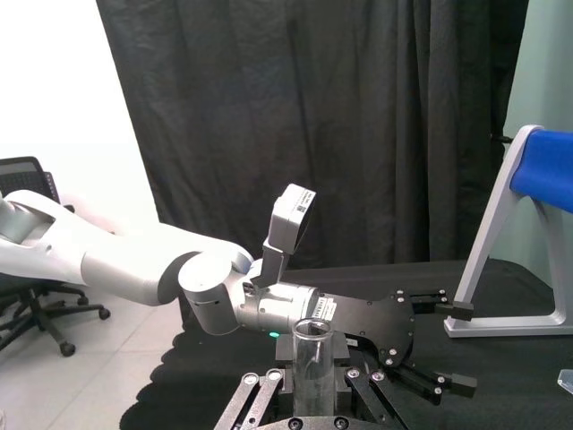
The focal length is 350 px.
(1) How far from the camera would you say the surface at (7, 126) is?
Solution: about 2.24 metres
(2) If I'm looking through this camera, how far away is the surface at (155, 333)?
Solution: about 1.82 metres
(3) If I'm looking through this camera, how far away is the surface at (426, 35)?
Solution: about 0.79 metres
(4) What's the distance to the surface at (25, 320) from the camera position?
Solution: about 1.88 metres
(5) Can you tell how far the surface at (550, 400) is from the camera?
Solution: about 0.37 metres
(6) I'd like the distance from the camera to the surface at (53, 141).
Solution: about 2.19 metres
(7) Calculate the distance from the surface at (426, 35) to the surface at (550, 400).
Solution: about 0.75 metres
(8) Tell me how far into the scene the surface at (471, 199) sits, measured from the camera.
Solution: about 0.78 metres
